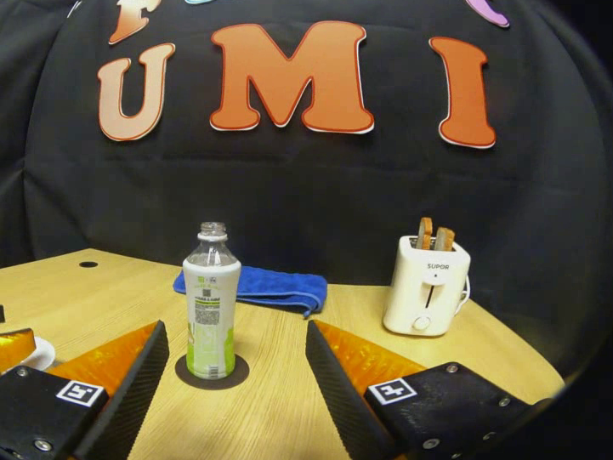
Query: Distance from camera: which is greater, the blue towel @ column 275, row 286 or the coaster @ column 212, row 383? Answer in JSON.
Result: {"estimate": "blue towel"}
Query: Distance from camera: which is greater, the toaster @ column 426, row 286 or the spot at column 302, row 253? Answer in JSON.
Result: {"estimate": "spot at column 302, row 253"}
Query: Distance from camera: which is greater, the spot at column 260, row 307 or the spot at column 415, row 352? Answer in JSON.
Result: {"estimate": "spot at column 260, row 307"}
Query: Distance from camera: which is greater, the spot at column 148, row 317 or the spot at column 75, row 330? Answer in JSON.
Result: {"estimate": "spot at column 148, row 317"}
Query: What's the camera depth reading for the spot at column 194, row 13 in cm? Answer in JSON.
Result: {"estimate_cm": 42.1}
